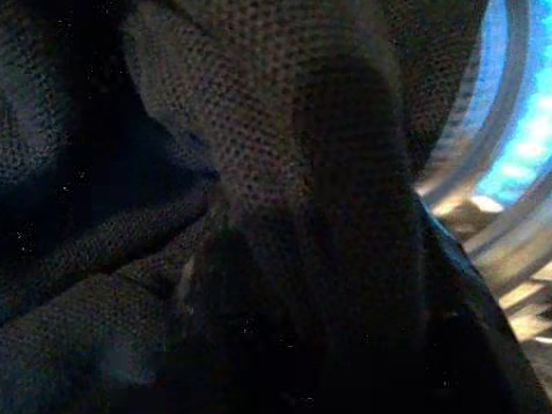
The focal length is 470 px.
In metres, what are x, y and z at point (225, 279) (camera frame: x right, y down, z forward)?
(-0.007, 0.010, 0.063)

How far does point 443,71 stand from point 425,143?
13 mm

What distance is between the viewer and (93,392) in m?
0.075

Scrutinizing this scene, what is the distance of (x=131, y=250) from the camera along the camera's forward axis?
0.089m

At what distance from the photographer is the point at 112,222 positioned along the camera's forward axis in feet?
0.285

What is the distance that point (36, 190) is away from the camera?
0.072m

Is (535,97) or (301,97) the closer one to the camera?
(301,97)

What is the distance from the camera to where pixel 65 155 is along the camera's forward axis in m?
0.070

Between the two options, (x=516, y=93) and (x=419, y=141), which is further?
(x=516, y=93)

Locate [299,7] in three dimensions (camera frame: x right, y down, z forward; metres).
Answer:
(0.002, -0.022, 0.050)

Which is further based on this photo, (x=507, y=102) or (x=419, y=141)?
(x=507, y=102)

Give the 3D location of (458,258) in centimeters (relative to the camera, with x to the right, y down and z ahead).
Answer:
(2.6, 0.7, 6.9)

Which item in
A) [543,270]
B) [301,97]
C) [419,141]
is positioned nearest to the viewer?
[301,97]

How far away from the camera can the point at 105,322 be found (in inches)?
2.99

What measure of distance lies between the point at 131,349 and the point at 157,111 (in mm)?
38

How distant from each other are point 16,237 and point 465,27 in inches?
3.27

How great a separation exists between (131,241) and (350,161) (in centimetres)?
5.2

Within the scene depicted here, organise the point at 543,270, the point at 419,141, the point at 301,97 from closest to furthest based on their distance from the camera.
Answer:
the point at 301,97, the point at 419,141, the point at 543,270

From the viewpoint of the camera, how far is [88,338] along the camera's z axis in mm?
76

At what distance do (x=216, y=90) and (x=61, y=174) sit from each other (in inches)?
1.38

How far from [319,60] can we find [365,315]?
0.099ft

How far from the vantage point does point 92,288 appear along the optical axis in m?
0.079

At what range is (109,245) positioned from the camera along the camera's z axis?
87mm
